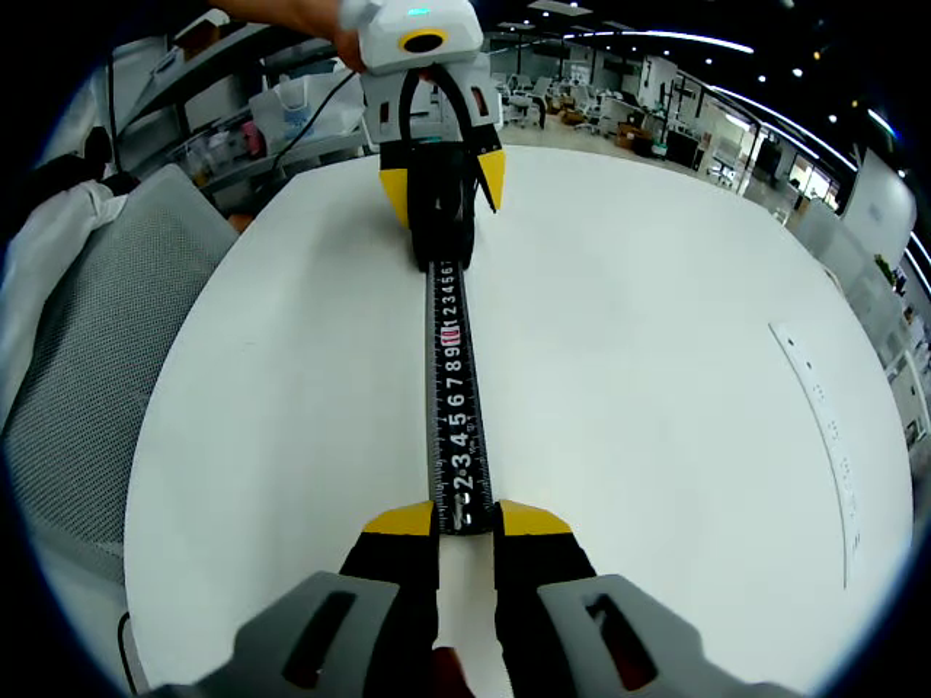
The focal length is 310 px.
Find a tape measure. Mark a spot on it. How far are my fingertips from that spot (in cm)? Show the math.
Where the fingertips would meet: at (481, 500), depth ≈ 12.5 cm
Tape measure: at (463, 500), depth ≈ 11.5 cm
Ahead = object depth - fingertip depth = 11.5 - 12.5 = -1.0 cm
Right of the fingertips ≈ -0.8 cm
Down from the fingertips ≈ -0.5 cm
Straight-line distance = √(ahead² + right² + down²) = √((-1.0)² + (-0.8)² + (-0.5)²) = 1.4 cm
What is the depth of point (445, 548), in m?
0.11
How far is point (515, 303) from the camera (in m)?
0.20
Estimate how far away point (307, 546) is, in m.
0.11
